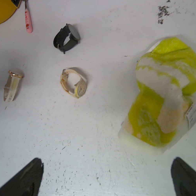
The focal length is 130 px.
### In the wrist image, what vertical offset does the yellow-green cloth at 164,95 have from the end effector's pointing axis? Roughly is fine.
up 2 cm

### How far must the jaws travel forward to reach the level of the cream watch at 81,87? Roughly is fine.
approx. 19 cm

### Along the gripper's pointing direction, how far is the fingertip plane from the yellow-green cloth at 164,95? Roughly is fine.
approx. 6 cm

